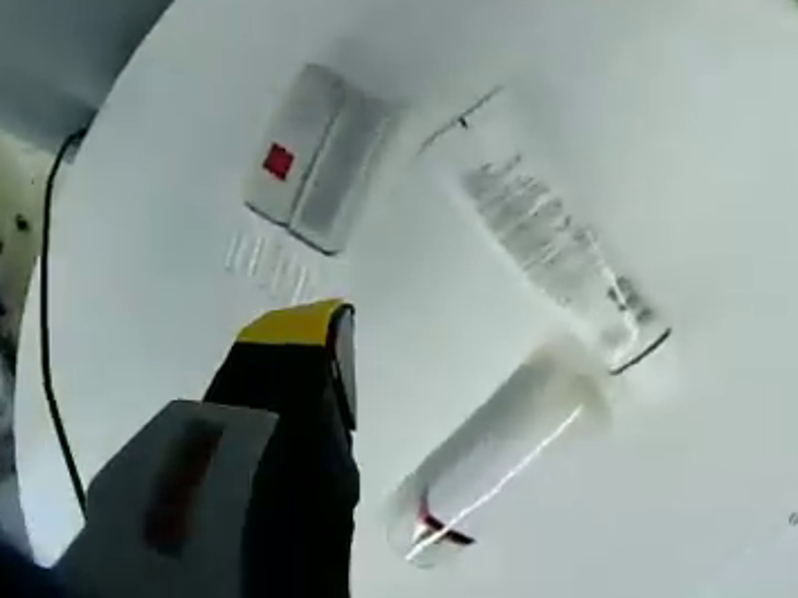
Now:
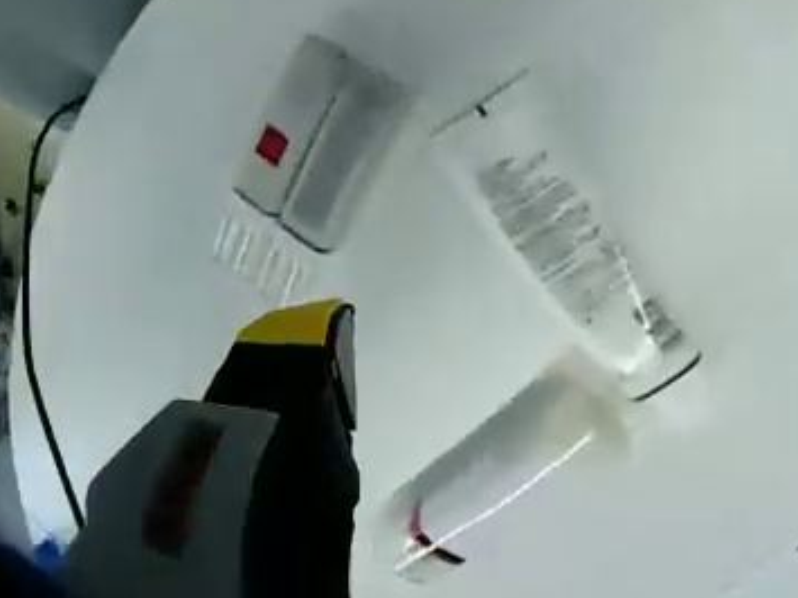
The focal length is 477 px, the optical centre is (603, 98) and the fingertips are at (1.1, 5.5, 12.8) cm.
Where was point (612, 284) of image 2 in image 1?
[587, 268]
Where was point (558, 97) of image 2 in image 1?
[532, 107]
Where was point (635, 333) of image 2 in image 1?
[611, 311]
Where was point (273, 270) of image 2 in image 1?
[283, 276]
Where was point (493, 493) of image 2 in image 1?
[495, 471]
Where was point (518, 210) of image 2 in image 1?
[499, 208]
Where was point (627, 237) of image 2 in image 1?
[597, 225]
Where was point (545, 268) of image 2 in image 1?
[526, 258]
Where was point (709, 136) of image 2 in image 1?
[664, 135]
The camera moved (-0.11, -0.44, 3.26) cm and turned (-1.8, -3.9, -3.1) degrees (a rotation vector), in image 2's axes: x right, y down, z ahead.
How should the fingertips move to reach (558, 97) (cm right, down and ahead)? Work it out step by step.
Same point in image 1: (532, 107)
Lens distortion: small
Without the rotation = (532, 107) rotated by (1.8, 3.9, 3.1) degrees = (565, 89)
Shift in y = 89 - 97 = -8 px, too small to triangulate
Estimated depth ~ 22.4 cm
Right of the camera = (x - centre x) * depth / focal length = (558 - 603) * 22.4 / 477 = -2.1 cm
Down from the camera = (y - centre y) * depth / focal length = (97 - 98) * 22.4 / 477 = 0.0 cm
Offset = (right, down, depth) - fingertips = (-2.1, 0.0, 22.4) - (1.1, 5.5, 12.8) = (-3.2, -5.5, 9.6) cm
Would the fingertips close on that exact spot? no
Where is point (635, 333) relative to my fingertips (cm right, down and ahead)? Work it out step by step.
Same point in image 1: (611, 311)
Lens distortion: too large to triangulate
Estimated depth ~ 19.0 cm
Right of the camera ~ 1.4 cm
Down from the camera ~ 10.3 cm
Offset = (right, down, depth) - fingertips = (1.4, 10.3, 19.0) - (1.1, 5.5, 12.8) = (0.3, 4.8, 6.2) cm
Would the fingertips close on that exact spot? no
